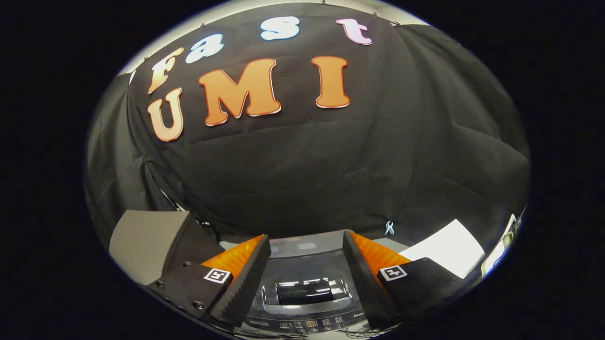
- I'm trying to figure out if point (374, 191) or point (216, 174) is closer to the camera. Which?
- In this photo, of point (374, 191) and point (216, 174), the one closer to the camera is point (216, 174).
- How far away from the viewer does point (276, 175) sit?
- Point (276, 175) sits 77.6cm from the camera.
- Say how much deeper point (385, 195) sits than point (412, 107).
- The front-to-back separation from point (412, 107) back to point (385, 195) is 22.9cm.
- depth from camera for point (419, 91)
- In camera coordinates, point (419, 91) has a depth of 59.6cm.
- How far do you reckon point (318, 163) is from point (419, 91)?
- The distance from point (318, 163) to point (419, 91) is 82.9cm.
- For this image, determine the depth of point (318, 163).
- The scene depth at point (318, 163) is 76.9cm.
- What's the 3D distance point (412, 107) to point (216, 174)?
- The distance from point (412, 107) to point (216, 174) is 120.7cm.
